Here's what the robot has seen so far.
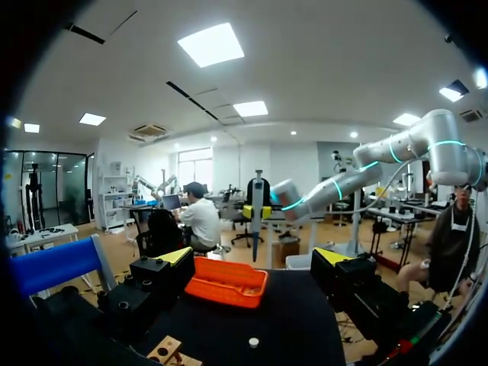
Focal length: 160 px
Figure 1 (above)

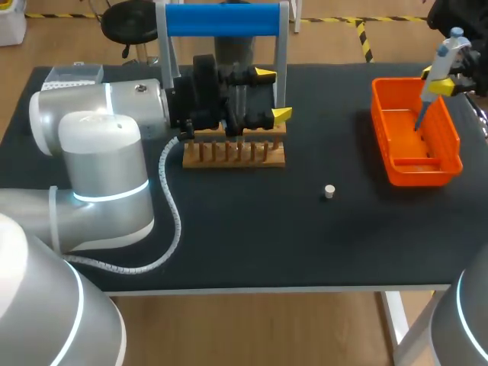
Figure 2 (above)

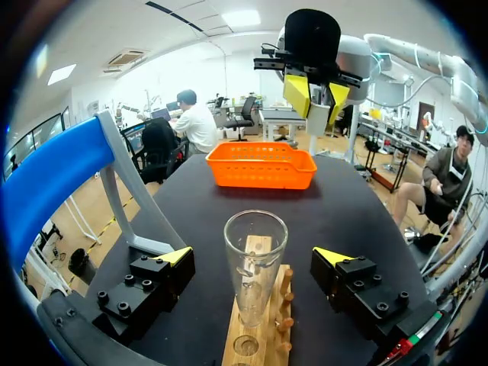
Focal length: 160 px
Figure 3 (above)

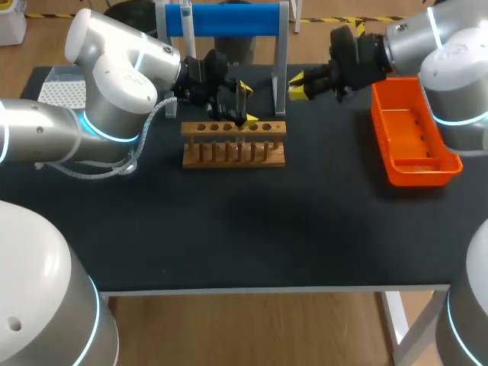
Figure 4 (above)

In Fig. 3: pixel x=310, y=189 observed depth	0.4 m
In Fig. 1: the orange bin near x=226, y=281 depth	0.5 m
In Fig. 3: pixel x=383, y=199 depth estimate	1.5 m
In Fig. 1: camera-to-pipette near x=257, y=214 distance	0.4 m
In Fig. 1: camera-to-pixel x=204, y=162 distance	5.5 m
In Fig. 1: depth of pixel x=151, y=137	4.0 m
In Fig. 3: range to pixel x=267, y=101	4.5 m
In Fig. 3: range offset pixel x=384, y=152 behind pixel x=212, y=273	2.7 m
